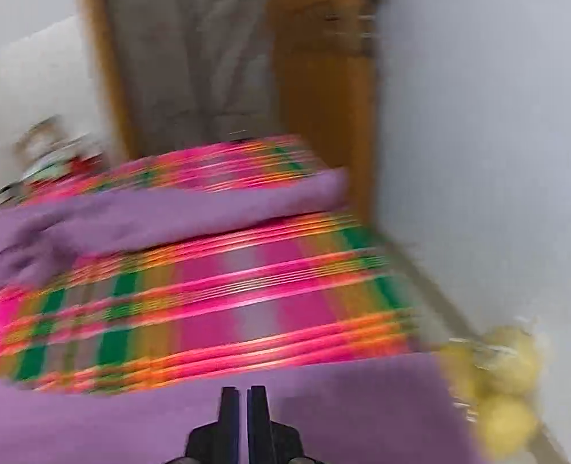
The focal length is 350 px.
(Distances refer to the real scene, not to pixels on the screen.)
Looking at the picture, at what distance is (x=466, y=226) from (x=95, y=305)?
977mm

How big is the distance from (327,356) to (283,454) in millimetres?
138

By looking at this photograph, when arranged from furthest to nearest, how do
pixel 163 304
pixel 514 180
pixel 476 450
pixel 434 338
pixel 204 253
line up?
pixel 434 338, pixel 514 180, pixel 204 253, pixel 163 304, pixel 476 450

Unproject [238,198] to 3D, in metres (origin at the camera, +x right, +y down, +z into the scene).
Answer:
(-0.050, -0.037, 0.377)

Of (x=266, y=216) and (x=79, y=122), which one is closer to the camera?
(x=266, y=216)

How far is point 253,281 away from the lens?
0.277m

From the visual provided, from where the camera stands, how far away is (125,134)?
4.741 feet

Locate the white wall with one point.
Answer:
(534,160)

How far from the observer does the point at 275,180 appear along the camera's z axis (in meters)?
0.450

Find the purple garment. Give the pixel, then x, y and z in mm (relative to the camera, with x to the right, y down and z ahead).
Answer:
(146, 446), at (-70, 107, 143)

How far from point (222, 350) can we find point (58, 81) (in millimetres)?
1553

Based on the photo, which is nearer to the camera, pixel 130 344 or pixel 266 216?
pixel 130 344

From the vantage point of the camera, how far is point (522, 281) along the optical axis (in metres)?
0.738

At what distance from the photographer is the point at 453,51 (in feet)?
2.591

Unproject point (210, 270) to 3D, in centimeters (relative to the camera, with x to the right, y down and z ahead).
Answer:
(-6.4, 3.2, 29.4)

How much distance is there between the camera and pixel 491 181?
80.2 centimetres

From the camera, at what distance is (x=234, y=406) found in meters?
0.096

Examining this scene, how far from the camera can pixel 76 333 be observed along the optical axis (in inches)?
9.26

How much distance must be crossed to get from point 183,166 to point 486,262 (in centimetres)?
82.2
